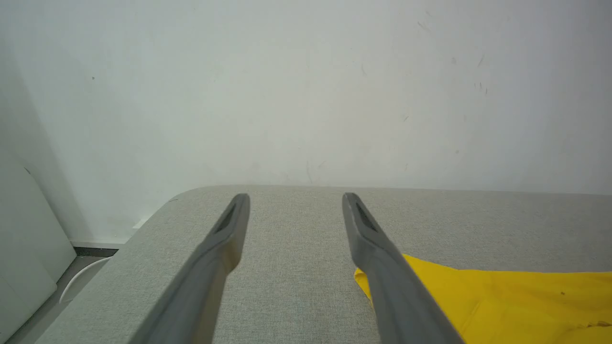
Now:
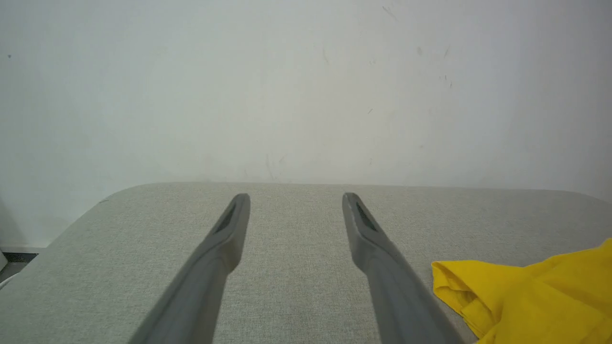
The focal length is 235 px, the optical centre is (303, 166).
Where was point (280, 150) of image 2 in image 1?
[319, 156]
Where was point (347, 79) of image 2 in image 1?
[384, 89]
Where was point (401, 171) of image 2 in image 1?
[437, 176]
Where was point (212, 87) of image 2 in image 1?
[261, 101]
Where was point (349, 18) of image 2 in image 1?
[386, 35]
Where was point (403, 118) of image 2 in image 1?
[438, 124]
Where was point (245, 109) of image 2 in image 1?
[289, 119]
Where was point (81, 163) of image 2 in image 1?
[145, 168]
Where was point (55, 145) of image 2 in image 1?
[125, 152]
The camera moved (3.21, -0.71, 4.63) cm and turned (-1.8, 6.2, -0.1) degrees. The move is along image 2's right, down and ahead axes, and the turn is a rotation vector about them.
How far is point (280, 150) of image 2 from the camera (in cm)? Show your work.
Same point in image 1: (319, 156)
Lens distortion: small
Corrected for the turn = (319, 156) rotated by (1.8, -6.2, 0.1) degrees = (294, 149)
Disparity in x = 294 - 280 = 14 px
Pixels from centre = 294 - 303 = -9 px
Depth = (focal length · move right - pixels from centre · move ahead) / disparity = (235 · 3.21 - (-9) · 4.63) / 14 = (754.35 - (-41.67)) / 14 = 796.02 / 14 = 56.9 cm
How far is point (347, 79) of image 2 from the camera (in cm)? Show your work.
Same point in image 1: (384, 89)
Lens distortion: small
Corrected for the turn = (384, 89) rotated by (1.8, -6.2, 0.1) degrees = (357, 83)
Disparity in x = 357 - 347 = 10 px
Pixels from centre = 357 - 303 = 54 px
Depth = (focal length · move right - pixels from centre · move ahead) / disparity = (235 · 3.21 - 54 · 4.63) / 10 = (754.35 - 250.02) / 10 = 504.33 / 10 = 50.4 cm
